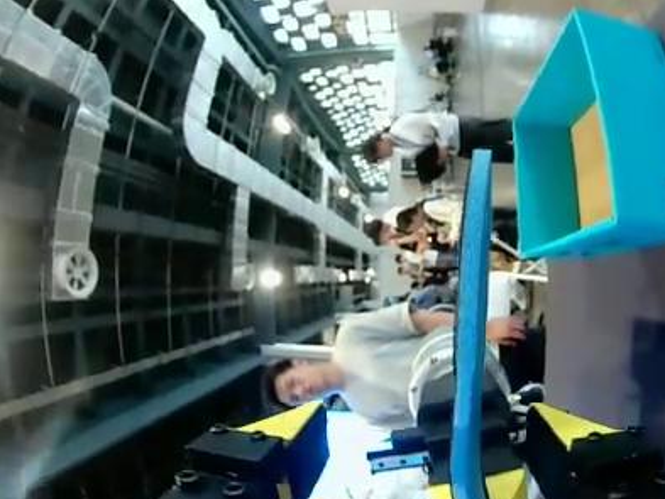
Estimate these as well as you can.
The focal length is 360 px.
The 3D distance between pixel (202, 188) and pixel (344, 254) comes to 3.5 metres.
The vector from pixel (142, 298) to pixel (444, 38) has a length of 6.6 metres.
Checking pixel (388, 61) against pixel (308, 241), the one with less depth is pixel (388, 61).
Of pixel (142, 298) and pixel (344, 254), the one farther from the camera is pixel (344, 254).
